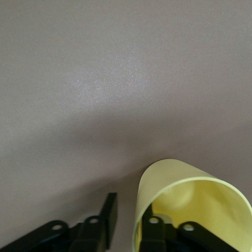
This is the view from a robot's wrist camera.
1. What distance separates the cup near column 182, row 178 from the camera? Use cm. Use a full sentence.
From where the picture was taken, the cup near column 182, row 178 is about 12 cm away.
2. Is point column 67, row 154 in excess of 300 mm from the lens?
no
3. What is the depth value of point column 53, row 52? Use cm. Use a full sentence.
Seen from the camera, point column 53, row 52 lies at a depth of 19 cm.
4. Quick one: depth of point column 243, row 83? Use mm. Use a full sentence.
From where the picture was taken, point column 243, row 83 is about 198 mm away.
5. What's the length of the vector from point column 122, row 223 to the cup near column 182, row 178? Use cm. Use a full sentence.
The straight-line distance between point column 122, row 223 and the cup near column 182, row 178 is 11 cm.
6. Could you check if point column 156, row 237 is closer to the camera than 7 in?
yes
